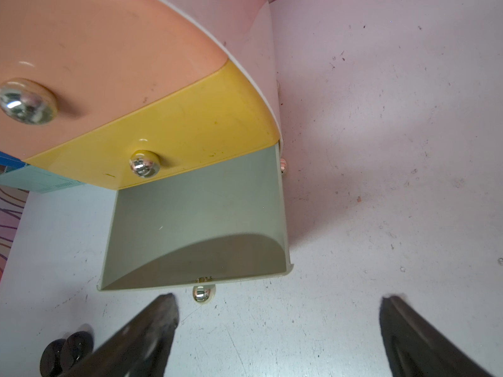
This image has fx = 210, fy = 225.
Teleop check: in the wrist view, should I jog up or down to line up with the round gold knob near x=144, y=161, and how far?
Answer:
2.6 cm up
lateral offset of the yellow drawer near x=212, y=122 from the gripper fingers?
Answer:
5.3 cm to the left
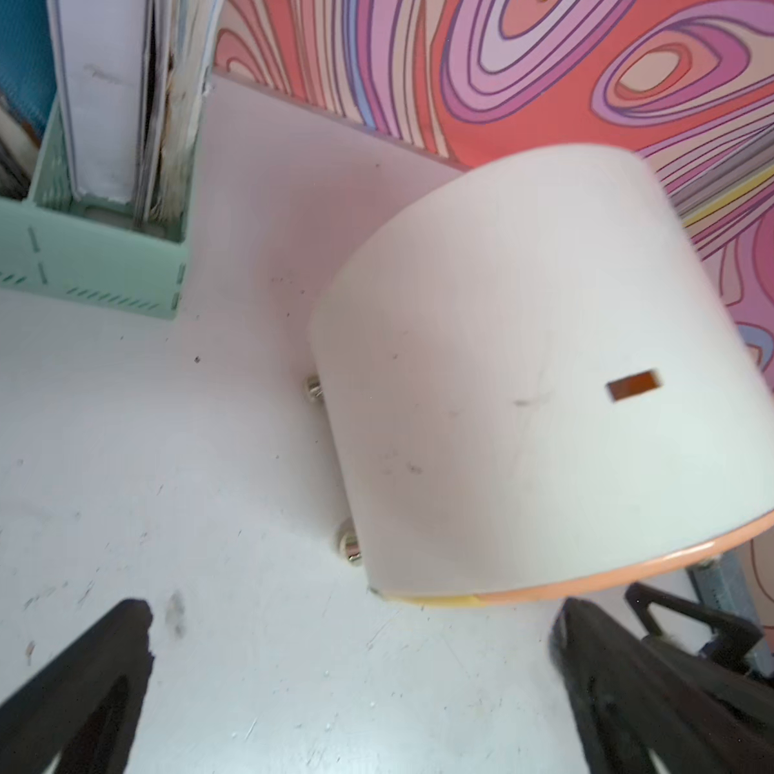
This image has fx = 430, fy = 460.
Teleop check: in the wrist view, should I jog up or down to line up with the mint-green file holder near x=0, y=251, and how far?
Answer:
3.6 cm up
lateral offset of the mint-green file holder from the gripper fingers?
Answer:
21.0 cm to the left
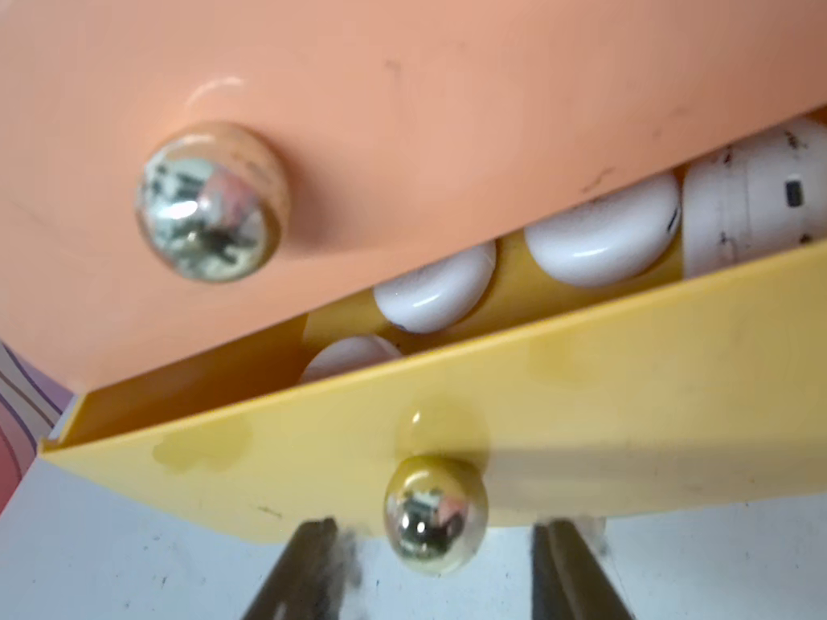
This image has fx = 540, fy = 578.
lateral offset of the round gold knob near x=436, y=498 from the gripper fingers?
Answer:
0.3 cm to the left
